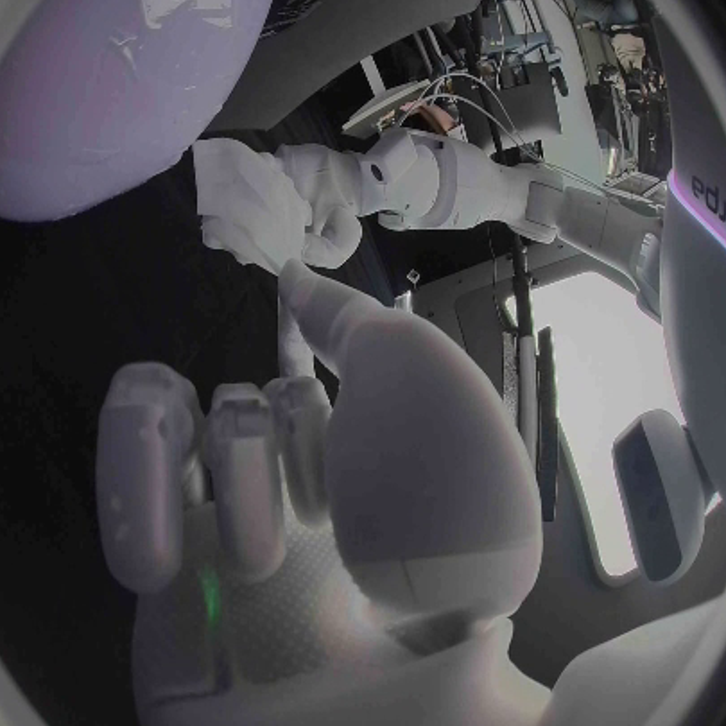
Looking through the camera, pixel x=167, y=284 is about 49.4 cm away.
From the camera's viewpoint, the closer of pixel x=232, y=312 and pixel x=443, y=262 is pixel x=232, y=312.
Pixel x=146, y=293 appears at a camera distance of 43.2 cm.
From the viewpoint of this photo, pixel x=172, y=282 is 51.0 cm away.
Relative to the camera, pixel x=183, y=298 sits at a depth of 54.0 cm.
Measured in 3D, the distance from pixel x=172, y=282 to pixel x=167, y=284 is 1.8 cm.
Pixel x=443, y=262 and pixel x=151, y=241 are 312.6 cm apart.
